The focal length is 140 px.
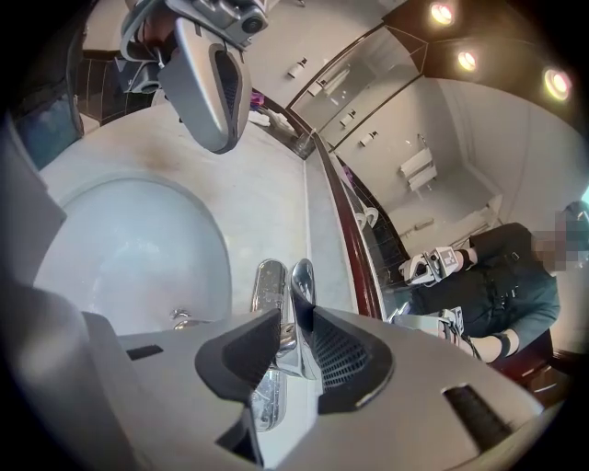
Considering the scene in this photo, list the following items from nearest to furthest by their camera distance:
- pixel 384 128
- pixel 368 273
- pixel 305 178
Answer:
pixel 368 273 < pixel 305 178 < pixel 384 128

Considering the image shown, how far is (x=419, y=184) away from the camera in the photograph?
3.813 feet

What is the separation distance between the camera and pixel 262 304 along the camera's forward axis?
19.8 cm

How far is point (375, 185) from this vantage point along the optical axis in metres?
1.362

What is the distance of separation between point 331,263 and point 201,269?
0.735 ft

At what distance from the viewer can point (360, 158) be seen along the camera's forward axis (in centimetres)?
116.8

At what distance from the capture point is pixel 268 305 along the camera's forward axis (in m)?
0.202

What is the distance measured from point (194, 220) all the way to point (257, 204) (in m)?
0.142

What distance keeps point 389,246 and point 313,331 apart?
71.09 inches

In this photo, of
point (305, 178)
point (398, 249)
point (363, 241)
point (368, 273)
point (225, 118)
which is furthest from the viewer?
point (398, 249)

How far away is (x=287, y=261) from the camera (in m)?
0.278

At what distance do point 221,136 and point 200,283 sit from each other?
0.177 m

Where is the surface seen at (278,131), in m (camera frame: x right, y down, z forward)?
(-0.102, -0.627, 0.692)

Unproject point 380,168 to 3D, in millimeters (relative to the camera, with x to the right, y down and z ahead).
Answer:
(859, -705, 1198)

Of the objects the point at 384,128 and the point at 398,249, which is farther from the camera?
the point at 398,249

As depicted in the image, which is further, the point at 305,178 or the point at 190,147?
the point at 305,178

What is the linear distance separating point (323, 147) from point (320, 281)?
59.3 cm

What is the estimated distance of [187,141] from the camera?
0.247 m

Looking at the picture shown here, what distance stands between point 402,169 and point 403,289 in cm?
121.4

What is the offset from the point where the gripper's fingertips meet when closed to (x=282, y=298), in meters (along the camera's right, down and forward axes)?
(-0.015, 0.050, 0.119)

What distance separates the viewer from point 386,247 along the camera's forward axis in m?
1.543

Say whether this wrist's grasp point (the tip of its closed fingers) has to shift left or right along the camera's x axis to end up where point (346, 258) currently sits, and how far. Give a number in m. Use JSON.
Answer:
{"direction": "right", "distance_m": 0.098}

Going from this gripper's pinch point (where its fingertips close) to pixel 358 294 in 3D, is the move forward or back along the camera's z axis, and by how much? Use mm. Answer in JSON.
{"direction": "forward", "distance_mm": 85}

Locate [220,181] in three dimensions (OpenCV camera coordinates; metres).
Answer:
(-0.162, -0.122, 0.266)

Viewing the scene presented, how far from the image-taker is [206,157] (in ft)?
0.882

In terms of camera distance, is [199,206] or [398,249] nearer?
[199,206]

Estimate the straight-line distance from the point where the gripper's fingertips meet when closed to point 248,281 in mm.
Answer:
123
